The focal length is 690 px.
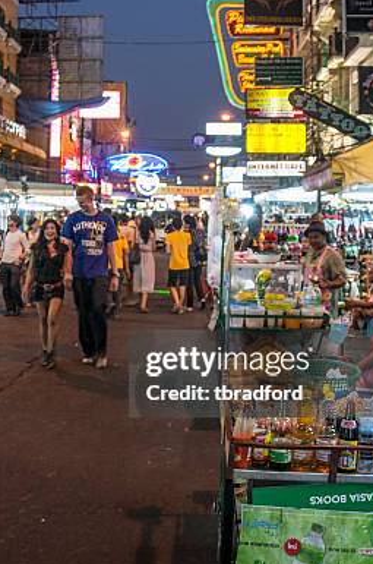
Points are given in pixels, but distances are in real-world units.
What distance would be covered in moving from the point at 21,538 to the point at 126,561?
0.72m

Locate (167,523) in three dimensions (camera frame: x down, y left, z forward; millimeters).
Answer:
(1537, 120, 4596)

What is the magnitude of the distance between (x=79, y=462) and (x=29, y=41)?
4783cm

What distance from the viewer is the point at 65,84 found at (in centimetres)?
4620

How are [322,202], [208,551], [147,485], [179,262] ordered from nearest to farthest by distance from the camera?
[208,551]
[147,485]
[179,262]
[322,202]

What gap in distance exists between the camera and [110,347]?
34.6 ft

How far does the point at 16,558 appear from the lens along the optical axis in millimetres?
4106

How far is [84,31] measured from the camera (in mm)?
44631

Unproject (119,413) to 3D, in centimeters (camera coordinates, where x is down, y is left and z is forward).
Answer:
(131, 67, 710)

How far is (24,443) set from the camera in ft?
20.1

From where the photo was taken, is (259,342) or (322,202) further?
(322,202)

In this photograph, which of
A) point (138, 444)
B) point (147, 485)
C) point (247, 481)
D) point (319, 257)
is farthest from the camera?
point (319, 257)

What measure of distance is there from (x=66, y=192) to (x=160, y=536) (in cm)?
2486

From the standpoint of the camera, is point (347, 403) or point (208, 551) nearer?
point (347, 403)

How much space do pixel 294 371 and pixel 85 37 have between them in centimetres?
4424

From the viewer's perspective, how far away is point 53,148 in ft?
168

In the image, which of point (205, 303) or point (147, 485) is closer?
point (147, 485)

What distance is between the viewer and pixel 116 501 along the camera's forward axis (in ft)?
16.2

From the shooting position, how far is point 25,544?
429cm

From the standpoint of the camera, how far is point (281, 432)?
3.37 meters

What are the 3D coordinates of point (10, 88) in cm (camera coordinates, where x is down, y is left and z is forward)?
(-1198, 1090, 4248)

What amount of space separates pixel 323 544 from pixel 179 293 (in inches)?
467

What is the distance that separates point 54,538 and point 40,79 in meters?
47.5
